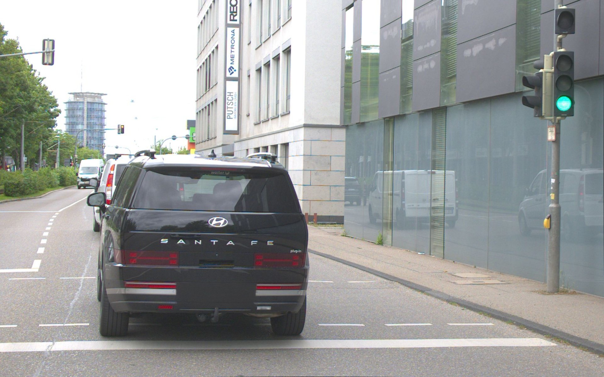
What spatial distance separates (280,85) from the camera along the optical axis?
43989mm

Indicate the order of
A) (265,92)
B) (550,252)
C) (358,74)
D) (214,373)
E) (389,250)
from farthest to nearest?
(265,92) > (358,74) > (389,250) > (550,252) > (214,373)

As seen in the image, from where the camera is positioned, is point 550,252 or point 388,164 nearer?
point 550,252

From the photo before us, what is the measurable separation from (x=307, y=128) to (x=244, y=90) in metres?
18.1

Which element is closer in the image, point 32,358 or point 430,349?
point 32,358

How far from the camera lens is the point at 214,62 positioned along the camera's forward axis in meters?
78.4

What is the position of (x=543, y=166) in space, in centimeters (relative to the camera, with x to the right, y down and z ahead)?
(367, -26, 1624)

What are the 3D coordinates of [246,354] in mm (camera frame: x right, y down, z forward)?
(-472, 1481, 9467)

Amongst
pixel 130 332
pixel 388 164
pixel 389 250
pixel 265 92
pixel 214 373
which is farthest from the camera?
pixel 265 92

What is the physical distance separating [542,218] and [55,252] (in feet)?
31.3

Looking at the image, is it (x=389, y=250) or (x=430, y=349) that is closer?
(x=430, y=349)

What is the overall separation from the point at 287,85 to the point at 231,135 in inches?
816

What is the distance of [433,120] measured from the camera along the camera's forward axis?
2224 cm

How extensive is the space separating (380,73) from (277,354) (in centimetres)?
1865

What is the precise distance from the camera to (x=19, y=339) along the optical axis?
10.1 meters

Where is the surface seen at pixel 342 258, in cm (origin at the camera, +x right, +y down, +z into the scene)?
(85, 148, 2178)

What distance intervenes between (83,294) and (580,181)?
6874 mm

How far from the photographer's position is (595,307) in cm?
1337

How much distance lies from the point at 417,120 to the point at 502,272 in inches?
243

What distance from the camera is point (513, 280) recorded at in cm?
1700

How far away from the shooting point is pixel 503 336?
10994mm

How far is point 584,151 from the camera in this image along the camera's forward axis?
14.7 m

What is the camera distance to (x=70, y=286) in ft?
48.9
